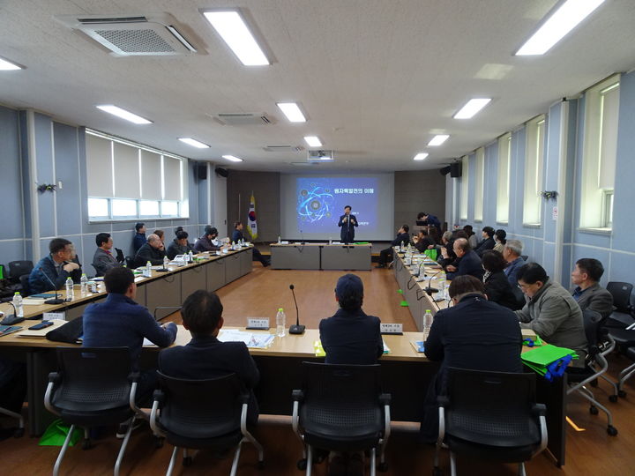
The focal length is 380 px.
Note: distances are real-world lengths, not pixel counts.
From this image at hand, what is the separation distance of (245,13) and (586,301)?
11.6 ft

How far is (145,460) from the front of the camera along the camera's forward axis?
233 cm

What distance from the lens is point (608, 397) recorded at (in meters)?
3.03

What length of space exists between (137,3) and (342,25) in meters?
1.51

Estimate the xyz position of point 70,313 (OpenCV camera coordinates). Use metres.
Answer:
(-2.31, 0.70, 3.58)

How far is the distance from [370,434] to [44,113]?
6.69 m

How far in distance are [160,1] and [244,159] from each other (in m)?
8.35

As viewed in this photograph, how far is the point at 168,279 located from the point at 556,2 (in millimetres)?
5203

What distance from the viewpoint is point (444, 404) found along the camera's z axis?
1852 millimetres

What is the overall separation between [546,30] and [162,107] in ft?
15.6

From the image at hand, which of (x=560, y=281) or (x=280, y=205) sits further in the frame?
(x=280, y=205)

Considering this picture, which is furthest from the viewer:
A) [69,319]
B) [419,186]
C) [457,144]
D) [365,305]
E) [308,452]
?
[419,186]

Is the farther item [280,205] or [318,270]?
[280,205]

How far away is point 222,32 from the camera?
3150 mm

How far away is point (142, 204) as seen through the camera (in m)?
9.17

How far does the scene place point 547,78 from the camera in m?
4.30

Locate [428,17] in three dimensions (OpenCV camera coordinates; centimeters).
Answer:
(84, -168, 292)

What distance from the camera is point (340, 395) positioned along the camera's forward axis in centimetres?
187

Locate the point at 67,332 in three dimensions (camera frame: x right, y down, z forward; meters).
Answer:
(-1.62, 0.61, 2.48)

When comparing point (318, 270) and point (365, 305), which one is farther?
point (318, 270)

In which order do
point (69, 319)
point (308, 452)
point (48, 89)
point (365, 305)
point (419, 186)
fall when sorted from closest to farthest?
point (308, 452), point (69, 319), point (48, 89), point (365, 305), point (419, 186)

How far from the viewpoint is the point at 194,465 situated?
7.50 ft

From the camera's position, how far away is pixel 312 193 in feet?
45.1
